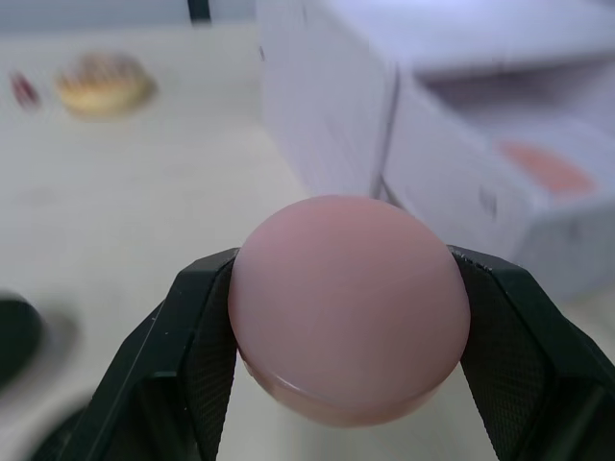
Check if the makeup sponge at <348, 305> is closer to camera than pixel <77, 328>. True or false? true
